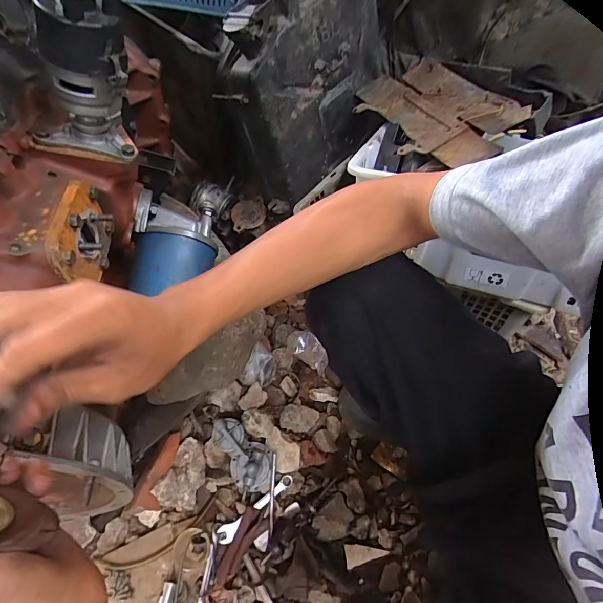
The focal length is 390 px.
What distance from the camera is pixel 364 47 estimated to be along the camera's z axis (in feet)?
2.171

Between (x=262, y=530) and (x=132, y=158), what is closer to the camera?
(x=132, y=158)

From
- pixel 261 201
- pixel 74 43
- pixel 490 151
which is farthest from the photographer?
pixel 261 201

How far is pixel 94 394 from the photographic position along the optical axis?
214 mm

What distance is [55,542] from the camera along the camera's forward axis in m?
0.189

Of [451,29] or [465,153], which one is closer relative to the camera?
[465,153]

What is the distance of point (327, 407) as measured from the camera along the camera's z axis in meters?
0.720

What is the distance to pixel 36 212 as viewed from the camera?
1.225ft

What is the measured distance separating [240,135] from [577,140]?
2.447 feet

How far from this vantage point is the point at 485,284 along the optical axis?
564 millimetres

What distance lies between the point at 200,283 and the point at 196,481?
1.540 ft

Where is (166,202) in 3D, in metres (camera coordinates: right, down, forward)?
(-0.285, -0.209, 0.811)

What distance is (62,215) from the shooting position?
37.2 cm

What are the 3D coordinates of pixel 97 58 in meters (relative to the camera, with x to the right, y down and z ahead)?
(-0.187, -0.222, 0.350)

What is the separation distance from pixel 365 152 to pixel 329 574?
633mm

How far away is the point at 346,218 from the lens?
0.321 m

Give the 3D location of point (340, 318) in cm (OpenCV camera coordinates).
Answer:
(3.6, 1.5, 35.6)

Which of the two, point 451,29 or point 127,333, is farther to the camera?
point 451,29

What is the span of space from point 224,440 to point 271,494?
116 millimetres

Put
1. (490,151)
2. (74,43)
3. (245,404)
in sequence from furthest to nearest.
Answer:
(245,404)
(490,151)
(74,43)

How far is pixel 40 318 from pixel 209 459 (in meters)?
0.529

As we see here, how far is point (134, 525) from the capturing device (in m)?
0.618

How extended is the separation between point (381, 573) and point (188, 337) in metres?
0.539
